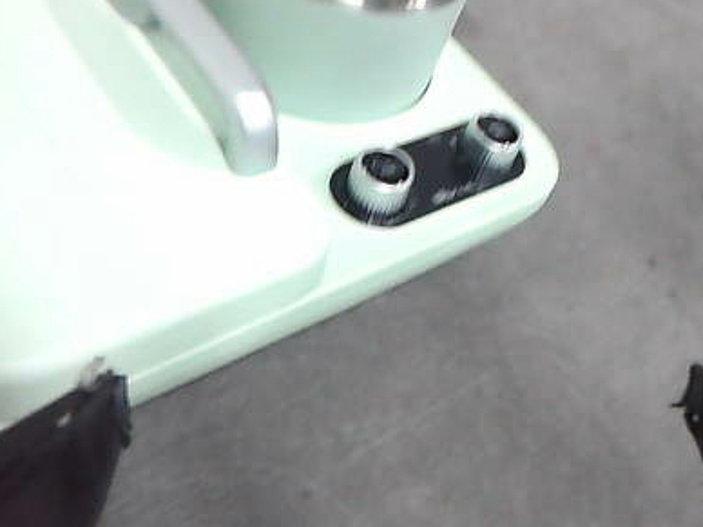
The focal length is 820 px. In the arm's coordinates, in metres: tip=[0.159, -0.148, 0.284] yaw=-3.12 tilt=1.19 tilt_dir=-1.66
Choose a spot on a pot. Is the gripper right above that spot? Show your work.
Pot: at (327, 15)
Where the gripper would land: below the picture
Offset right in the picture ≈ -0.013 m
Offset up in the picture ≈ 0.294 m
Picture right, in the arm's axes = (cos(yaw), sin(yaw)) = (cos(-3.12), sin(-3.12)) = (-1.000, -0.022)
Picture up, in the arm's axes = (-sin(yaw), cos(yaw)) = (0.022, -1.000)
Move = offset right · picture right + offset up · picture up = -0.013 · (-1.000, -0.022) + 0.294 · (0.022, -1.000) = (0.019, -0.294) m
Target = tip + move = (0.159, -0.148) + (0.019, -0.294) = (0.178, -0.442) m
Distance to move = √(0.019² + (-0.294)²) = 0.295 m
Lined up (within 0.02 m)? 0.295 ≥ 0.02, so no
